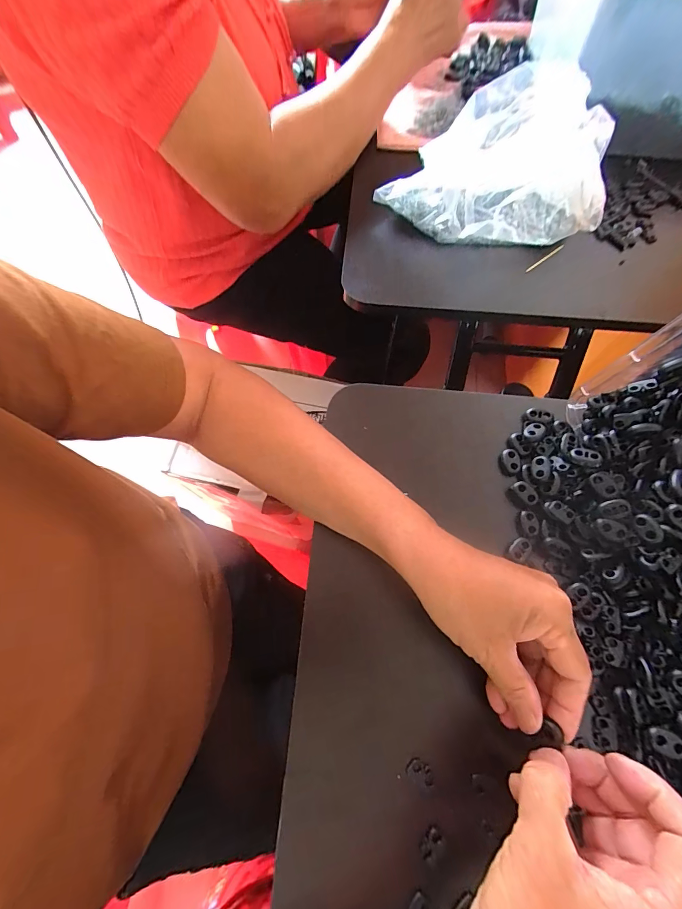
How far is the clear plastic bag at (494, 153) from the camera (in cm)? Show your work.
Endpoints: (372, 195), (606, 195)
True size ≈ 24.1 cm
Apparent size = 606 − 372 = 234 px
Focal length ≈ 380 px
Distance = focal length × true size ÷ apparent size = 380 × 24.1 ÷ 234 = 39.1 cm
